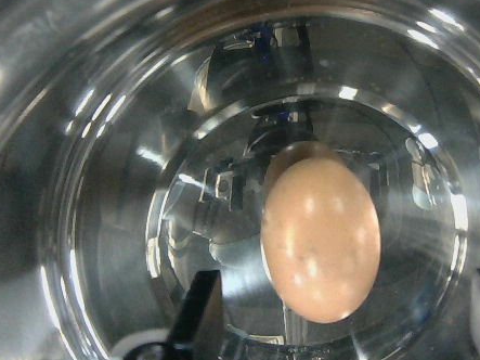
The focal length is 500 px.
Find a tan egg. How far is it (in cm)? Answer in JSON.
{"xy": [321, 231], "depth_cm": 14.8}
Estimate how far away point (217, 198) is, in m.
0.205
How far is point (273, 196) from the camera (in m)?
0.174
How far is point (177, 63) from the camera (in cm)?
19.0
